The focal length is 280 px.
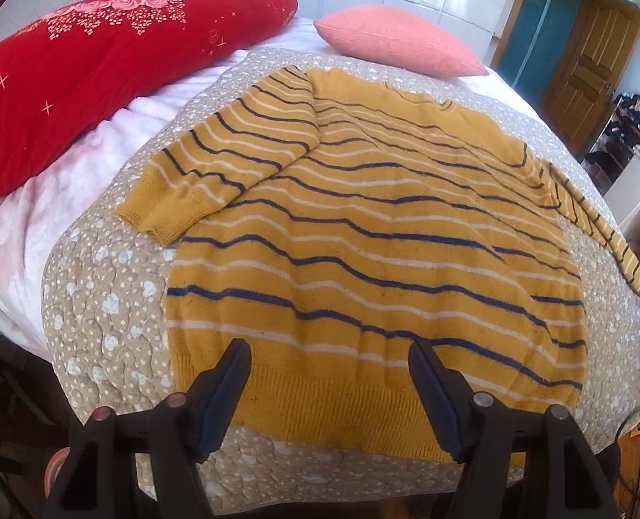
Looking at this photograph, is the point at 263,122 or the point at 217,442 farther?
the point at 263,122

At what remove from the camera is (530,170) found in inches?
13.02

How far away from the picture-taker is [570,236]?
0.27 metres

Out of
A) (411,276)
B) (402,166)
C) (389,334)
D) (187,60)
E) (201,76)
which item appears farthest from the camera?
(201,76)

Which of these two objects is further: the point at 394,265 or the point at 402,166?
the point at 402,166

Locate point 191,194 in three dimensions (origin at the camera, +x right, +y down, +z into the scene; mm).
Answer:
(-100, -51, 200)

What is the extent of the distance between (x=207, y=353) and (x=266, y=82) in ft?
1.12

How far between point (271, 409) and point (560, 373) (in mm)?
233

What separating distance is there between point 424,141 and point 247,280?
282 millimetres

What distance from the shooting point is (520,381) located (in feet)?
0.48

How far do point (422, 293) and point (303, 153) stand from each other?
0.17m

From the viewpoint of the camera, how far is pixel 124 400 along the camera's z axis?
0.14 m

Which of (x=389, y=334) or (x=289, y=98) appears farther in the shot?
(x=289, y=98)

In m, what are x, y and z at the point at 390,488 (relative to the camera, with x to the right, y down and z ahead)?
(0.049, 0.163, 0.147)

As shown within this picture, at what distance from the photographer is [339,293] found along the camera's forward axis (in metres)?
0.17

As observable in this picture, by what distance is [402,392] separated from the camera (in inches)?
5.81

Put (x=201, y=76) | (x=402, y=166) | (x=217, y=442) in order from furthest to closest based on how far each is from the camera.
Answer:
(x=201, y=76), (x=402, y=166), (x=217, y=442)

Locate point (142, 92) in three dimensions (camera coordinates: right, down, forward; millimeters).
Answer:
(-296, -280, 336)

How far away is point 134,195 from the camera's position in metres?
0.19

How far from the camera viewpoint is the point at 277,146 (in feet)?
0.84

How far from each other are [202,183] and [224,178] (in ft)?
0.06

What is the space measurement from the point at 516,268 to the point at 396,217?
11.9 cm

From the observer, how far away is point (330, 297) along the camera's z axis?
0.17m
